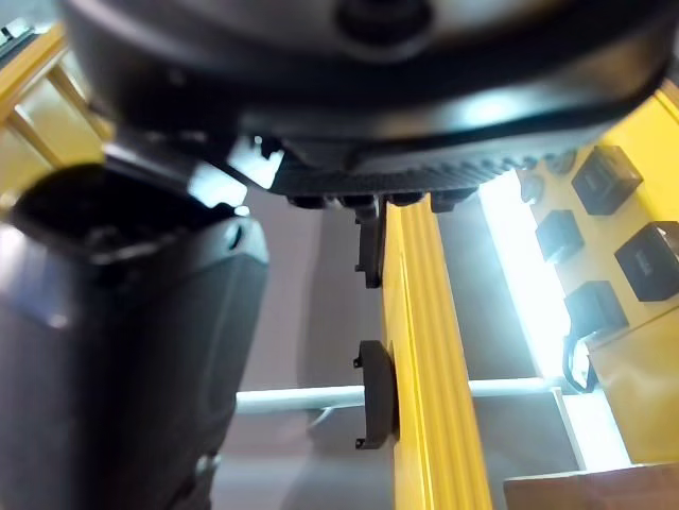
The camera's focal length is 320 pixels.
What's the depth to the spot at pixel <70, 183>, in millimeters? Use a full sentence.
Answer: The z-distance from the camera to the spot at pixel <70, 183> is 45 mm.
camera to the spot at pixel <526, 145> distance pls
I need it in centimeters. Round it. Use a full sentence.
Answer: Looking through the camera, the spot at pixel <526, 145> is about 5 cm away.
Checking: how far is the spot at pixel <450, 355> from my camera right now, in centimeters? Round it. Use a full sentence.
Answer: From the viewpoint of this photo, the spot at pixel <450, 355> is 30 cm away.
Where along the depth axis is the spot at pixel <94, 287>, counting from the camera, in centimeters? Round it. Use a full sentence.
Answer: Looking through the camera, the spot at pixel <94, 287> is about 4 cm away.
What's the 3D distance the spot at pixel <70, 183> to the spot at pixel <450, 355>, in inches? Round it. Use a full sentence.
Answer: The distance from the spot at pixel <70, 183> to the spot at pixel <450, 355> is 12 in.
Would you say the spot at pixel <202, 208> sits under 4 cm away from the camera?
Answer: No.
